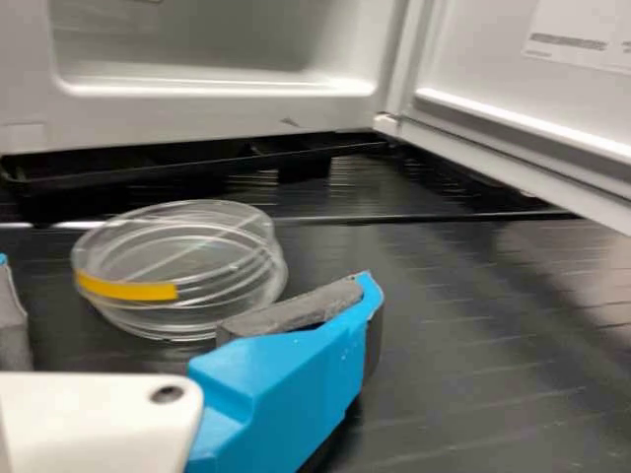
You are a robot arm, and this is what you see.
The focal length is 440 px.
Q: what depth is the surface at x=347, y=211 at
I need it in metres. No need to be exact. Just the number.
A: 0.34
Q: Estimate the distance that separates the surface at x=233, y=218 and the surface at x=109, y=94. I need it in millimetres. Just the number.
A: 104
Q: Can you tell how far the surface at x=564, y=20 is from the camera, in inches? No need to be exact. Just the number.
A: 11
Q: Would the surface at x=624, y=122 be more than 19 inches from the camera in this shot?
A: no
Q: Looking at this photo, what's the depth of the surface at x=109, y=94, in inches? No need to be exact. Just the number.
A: 10
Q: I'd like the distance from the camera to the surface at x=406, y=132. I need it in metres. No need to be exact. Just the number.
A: 0.41
